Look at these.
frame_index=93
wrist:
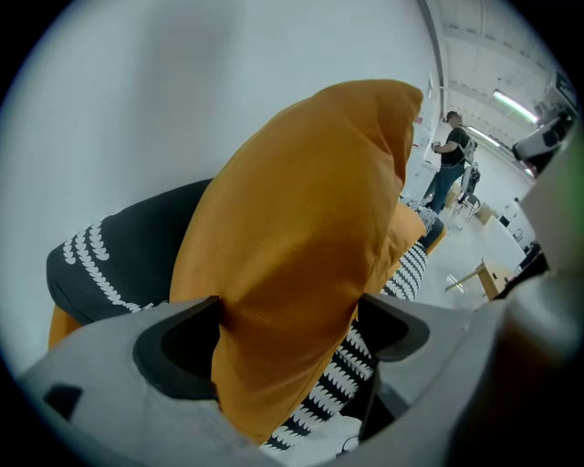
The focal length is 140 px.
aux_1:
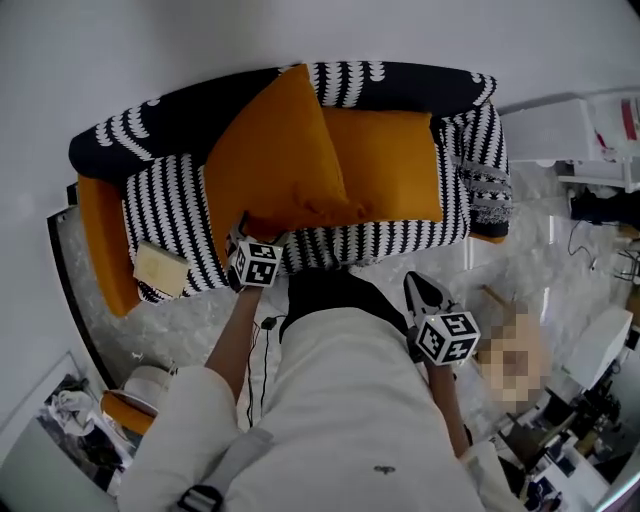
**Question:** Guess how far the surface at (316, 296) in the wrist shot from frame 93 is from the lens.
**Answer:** about 84 mm

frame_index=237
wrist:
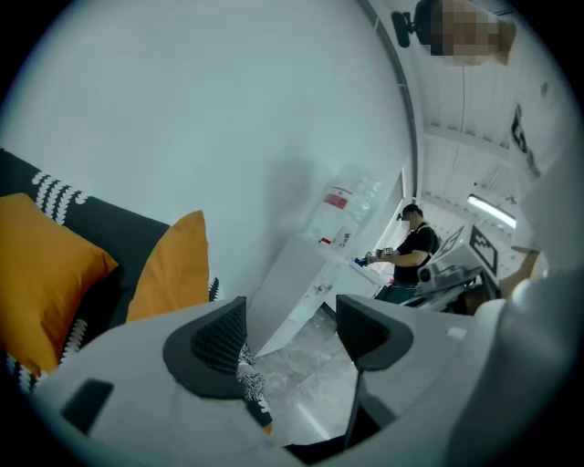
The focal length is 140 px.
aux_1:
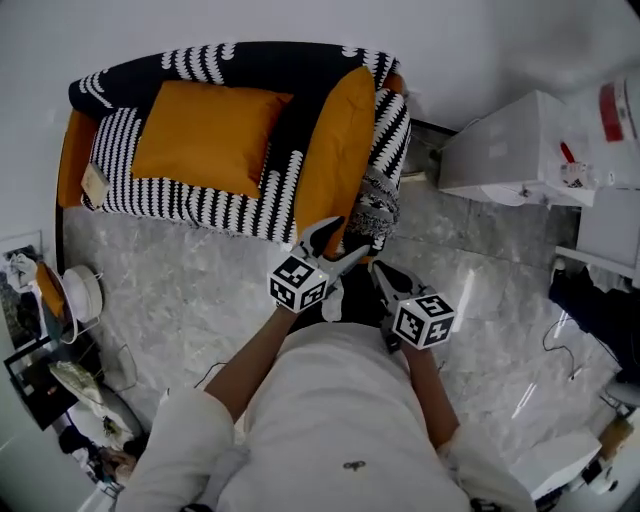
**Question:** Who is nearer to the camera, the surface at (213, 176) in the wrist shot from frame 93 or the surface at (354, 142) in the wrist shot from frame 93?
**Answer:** the surface at (354, 142) in the wrist shot from frame 93

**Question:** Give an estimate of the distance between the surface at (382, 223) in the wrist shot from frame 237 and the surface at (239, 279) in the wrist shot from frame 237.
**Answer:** about 2695 mm

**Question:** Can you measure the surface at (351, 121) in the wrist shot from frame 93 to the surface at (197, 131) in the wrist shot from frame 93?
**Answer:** about 387 mm

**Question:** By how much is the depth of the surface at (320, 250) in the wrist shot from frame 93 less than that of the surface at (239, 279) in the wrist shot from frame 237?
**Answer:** 674 mm

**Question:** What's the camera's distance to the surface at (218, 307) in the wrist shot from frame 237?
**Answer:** about 68 mm

